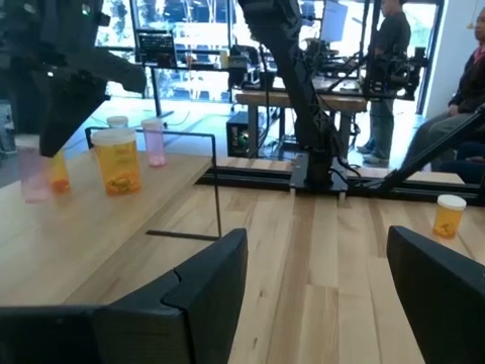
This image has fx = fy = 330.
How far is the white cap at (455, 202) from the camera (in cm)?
54.6
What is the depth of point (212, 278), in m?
0.071
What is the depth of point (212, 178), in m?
0.754
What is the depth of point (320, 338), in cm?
37.9
